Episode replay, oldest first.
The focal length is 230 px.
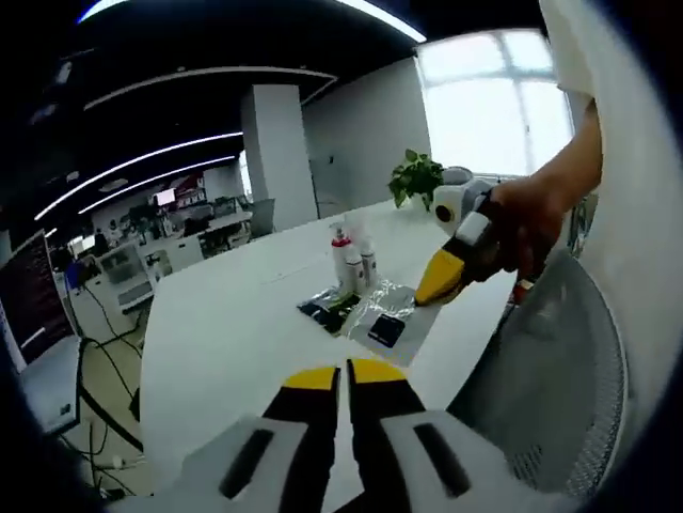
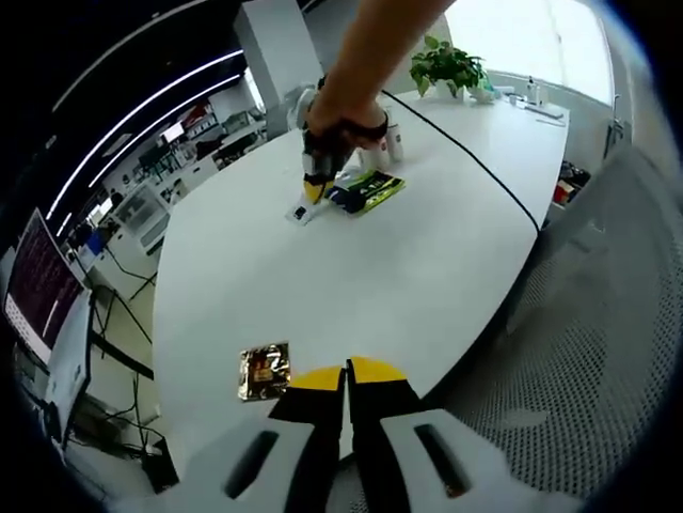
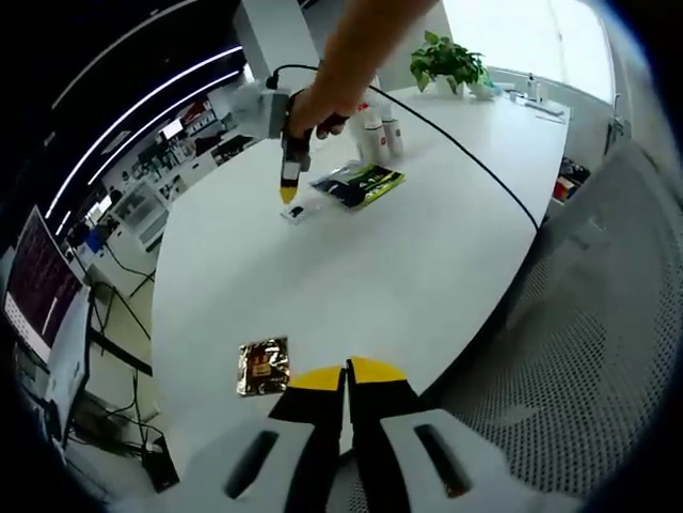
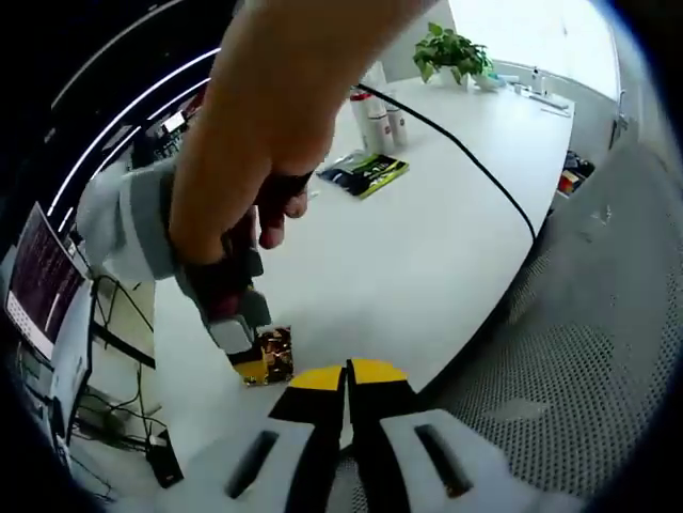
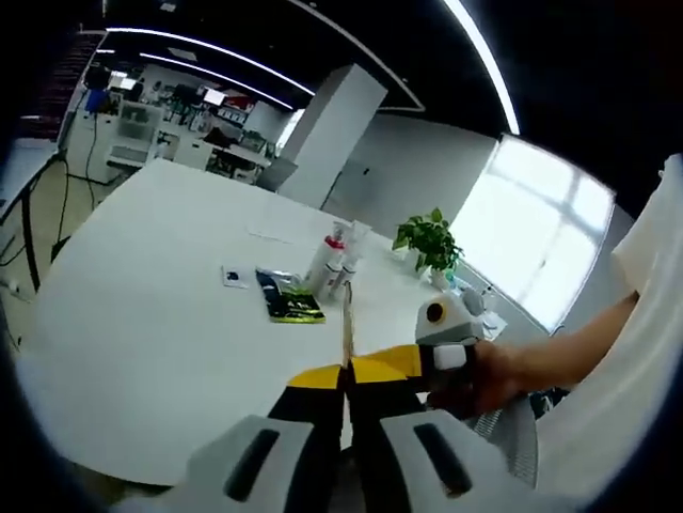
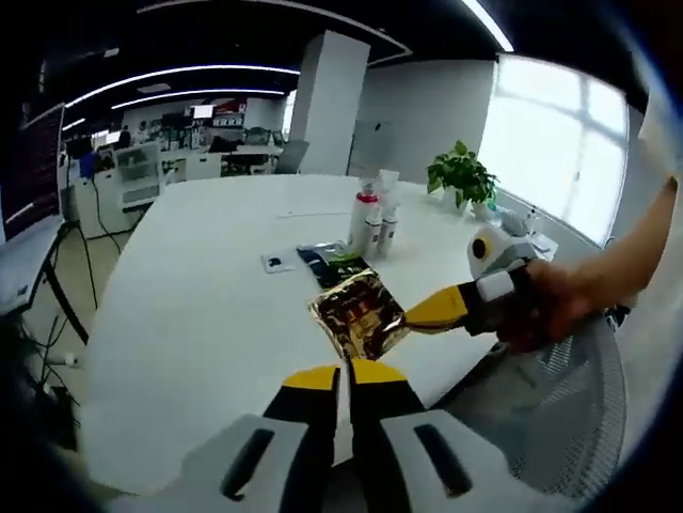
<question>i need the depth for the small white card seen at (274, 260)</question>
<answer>The camera is 0.4 metres from the small white card seen at (274, 260).</answer>
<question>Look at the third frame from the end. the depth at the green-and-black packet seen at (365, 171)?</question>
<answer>0.4 metres, roughly.</answer>
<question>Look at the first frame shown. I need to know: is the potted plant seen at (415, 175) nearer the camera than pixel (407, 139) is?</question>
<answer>yes</answer>
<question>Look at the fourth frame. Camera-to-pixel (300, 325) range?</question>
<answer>Maybe 0.2 metres.</answer>
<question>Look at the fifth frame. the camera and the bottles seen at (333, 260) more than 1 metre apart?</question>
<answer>no</answer>
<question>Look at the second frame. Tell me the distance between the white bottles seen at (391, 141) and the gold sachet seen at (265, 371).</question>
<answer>About 0.4 metres.</answer>
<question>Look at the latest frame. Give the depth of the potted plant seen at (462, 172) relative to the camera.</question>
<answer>Close to 0.9 metres.</answer>
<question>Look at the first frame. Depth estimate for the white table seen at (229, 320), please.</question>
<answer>The white table seen at (229, 320) sits about 0.5 metres away.</answer>
